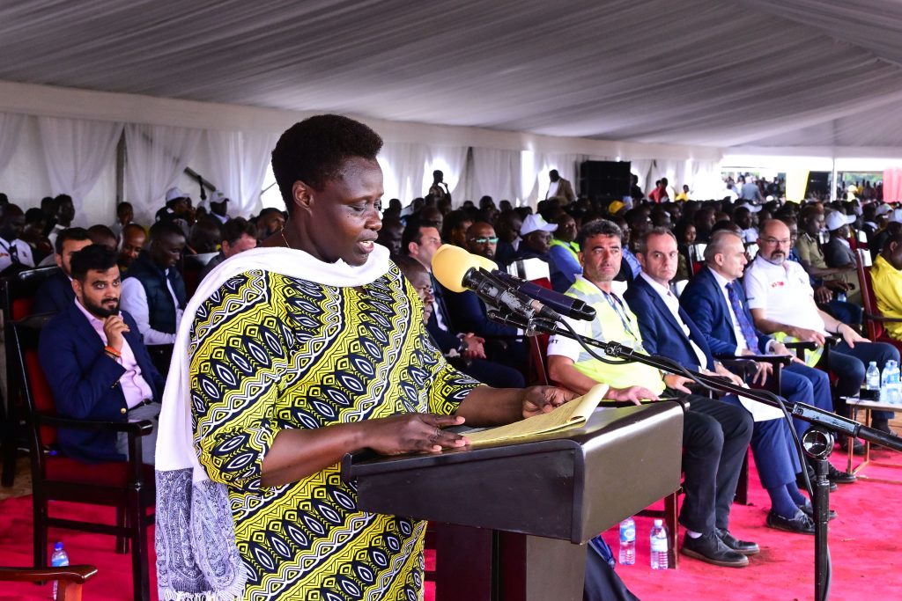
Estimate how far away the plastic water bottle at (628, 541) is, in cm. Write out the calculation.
Edge pixels: (629, 517), (627, 565)
Physical size across the line of sight: about 18.1 cm
Size in the image = sqrt((629 - 627)^2 + (565 - 517)^2) = 48 px
Focal length: about 1000 px
Depth = focal length * physical size / size in the image = 1000 * 18.1 / 48 = 377.1 cm
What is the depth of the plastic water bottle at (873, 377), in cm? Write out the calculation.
Edge pixels: (873, 361), (872, 390)
Physical size across the line of sight: about 15.5 cm
Size in the image = sqrt((873 - 872)^2 + (390 - 361)^2) = 29 px
Depth = focal length * physical size / size in the image = 1000 * 15.5 / 29 = 534.5 cm
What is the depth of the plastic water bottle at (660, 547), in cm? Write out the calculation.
Edge pixels: (658, 519), (659, 569)
Physical size across the line of sight: about 18.6 cm
Size in the image = sqrt((659 - 658)^2 + (569 - 519)^2) = 50 px
Depth = focal length * physical size / size in the image = 1000 * 18.6 / 50 = 372.0 cm
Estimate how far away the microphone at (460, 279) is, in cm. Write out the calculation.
Edge pixels: (434, 254), (591, 320)
Physical size across the line of sight: about 28.4 cm
Size in the image = sqrt((591 - 434)^2 + (320 - 254)^2) = 170 px
Depth = focal length * physical size / size in the image = 1000 * 28.4 / 170 = 167.1 cm
